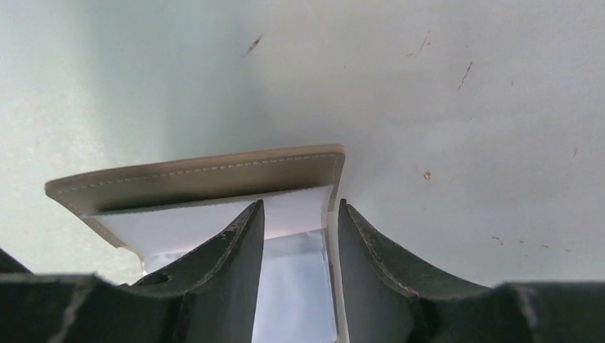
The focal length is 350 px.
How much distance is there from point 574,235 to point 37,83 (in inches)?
12.06

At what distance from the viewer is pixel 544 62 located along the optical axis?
0.189 meters

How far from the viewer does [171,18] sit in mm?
175

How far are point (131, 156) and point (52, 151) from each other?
4.0cm

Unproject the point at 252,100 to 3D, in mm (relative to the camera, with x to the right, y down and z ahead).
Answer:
(-26, -37, 183)

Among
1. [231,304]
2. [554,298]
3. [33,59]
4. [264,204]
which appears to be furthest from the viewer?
[33,59]

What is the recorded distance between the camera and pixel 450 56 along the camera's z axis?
0.610ft

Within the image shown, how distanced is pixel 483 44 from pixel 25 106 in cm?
23.9

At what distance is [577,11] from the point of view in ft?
0.612

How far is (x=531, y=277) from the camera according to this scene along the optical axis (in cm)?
20.8

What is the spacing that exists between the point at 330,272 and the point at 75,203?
0.428 feet

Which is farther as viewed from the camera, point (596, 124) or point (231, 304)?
point (596, 124)

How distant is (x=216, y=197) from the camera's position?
139 mm

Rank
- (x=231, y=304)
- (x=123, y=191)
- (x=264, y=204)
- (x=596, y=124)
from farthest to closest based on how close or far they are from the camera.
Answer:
(x=596, y=124)
(x=264, y=204)
(x=123, y=191)
(x=231, y=304)

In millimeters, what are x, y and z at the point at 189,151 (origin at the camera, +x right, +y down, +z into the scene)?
(-59, -10, 185)

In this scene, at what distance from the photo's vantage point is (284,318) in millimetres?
202

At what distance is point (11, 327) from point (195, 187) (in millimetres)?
101

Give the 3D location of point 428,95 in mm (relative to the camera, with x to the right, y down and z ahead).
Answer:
(68, -41, 188)

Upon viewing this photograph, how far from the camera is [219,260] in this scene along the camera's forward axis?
85mm

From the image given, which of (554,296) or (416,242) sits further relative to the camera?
(416,242)

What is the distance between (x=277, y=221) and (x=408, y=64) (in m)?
0.106

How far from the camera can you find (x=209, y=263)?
8.4 cm

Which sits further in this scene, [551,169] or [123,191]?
[551,169]
